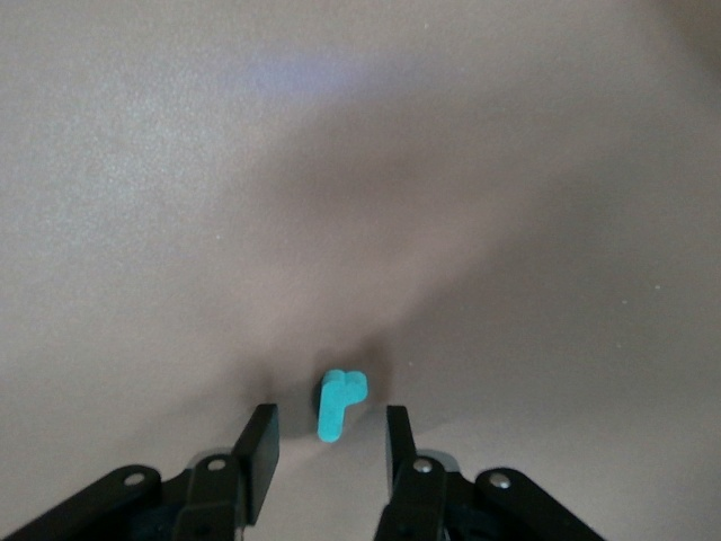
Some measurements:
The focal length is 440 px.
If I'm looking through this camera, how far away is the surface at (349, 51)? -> 0.134 m.
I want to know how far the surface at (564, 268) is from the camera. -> 0.156 m.
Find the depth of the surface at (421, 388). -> 0.166 m.
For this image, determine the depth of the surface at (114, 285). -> 0.150 m.
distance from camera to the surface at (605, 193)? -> 0.149 m.
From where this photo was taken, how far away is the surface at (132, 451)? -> 0.168 m.
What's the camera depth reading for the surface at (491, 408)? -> 0.170 m.
